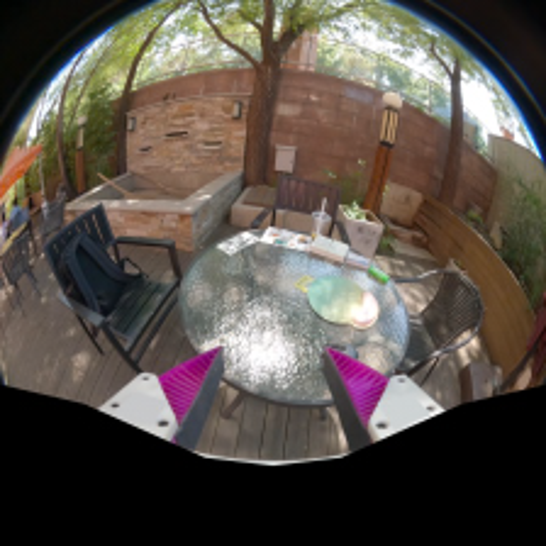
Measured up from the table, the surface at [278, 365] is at 0 millimeters.
